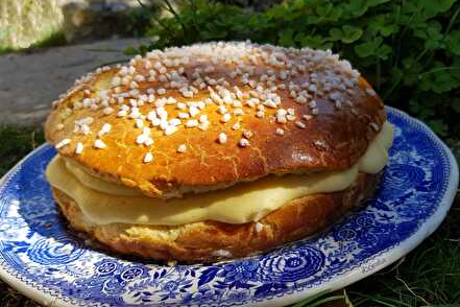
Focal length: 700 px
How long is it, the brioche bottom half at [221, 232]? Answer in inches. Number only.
7.0
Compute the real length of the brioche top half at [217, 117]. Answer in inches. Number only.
8.3
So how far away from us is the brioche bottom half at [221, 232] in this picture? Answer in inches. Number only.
16.0
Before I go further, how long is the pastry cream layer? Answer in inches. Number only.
7.8
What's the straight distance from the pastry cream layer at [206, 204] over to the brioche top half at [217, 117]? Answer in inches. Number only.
2.1
